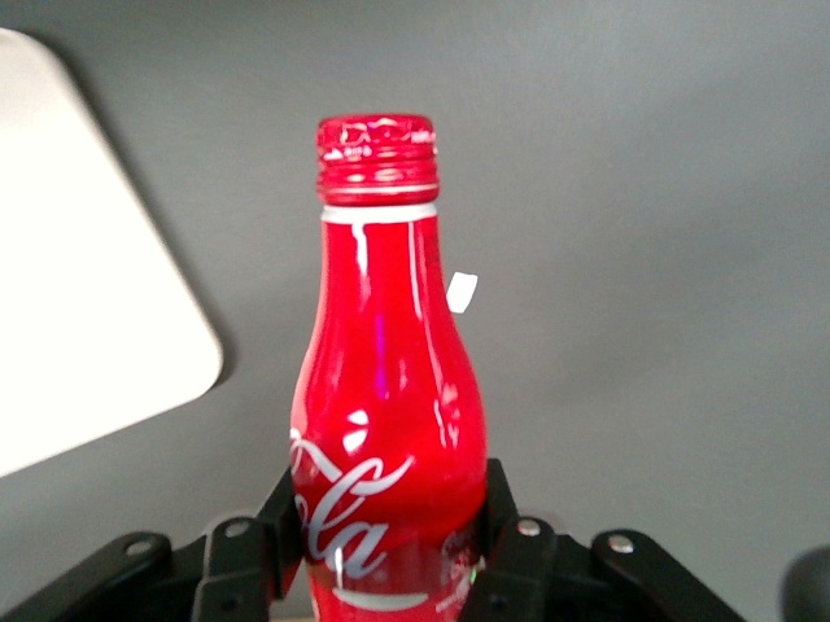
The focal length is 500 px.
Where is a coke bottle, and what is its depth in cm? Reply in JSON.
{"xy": [387, 415], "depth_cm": 11.2}
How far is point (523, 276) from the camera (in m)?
0.365
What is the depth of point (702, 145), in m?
0.343
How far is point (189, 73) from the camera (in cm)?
31.9
